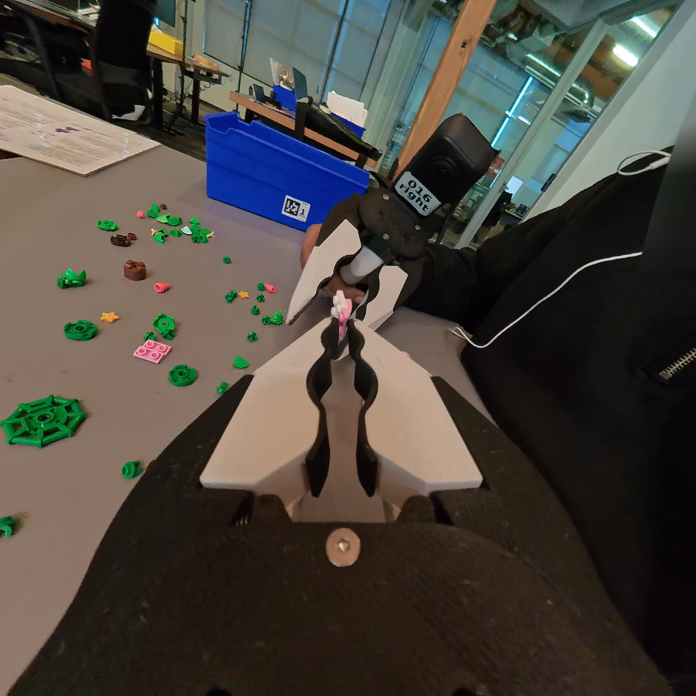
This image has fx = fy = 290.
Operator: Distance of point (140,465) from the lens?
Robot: 15.0 centimeters
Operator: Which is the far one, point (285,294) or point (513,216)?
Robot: Point (513,216)
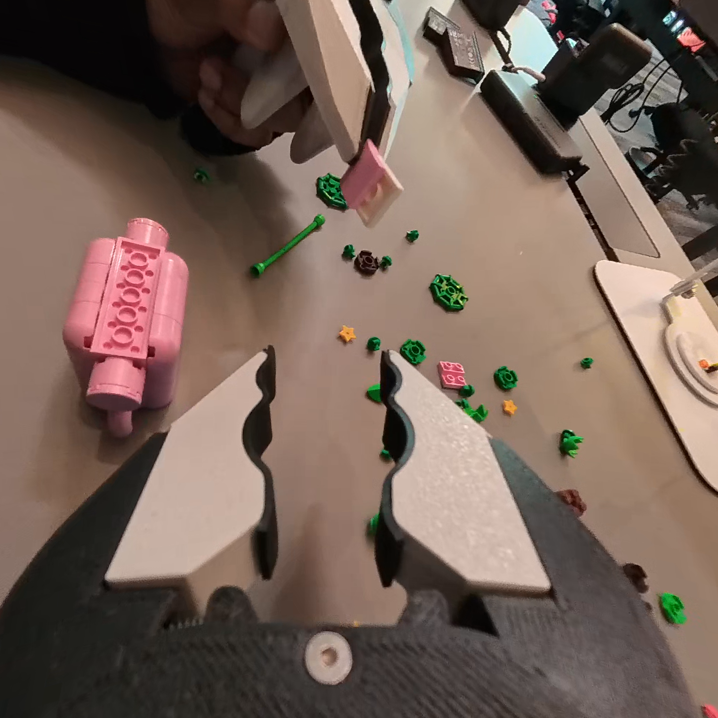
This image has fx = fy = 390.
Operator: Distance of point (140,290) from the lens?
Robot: 13.6 centimeters
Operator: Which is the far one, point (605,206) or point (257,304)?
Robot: Point (605,206)
